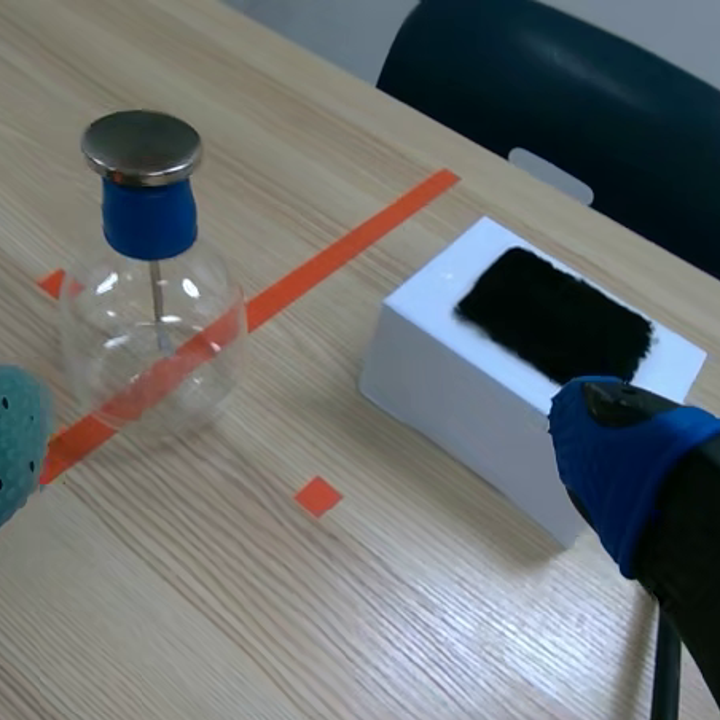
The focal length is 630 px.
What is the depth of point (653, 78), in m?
0.62
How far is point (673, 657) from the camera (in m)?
0.30
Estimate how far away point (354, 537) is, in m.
0.33
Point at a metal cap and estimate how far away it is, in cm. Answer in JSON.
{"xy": [131, 147], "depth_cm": 24.5}
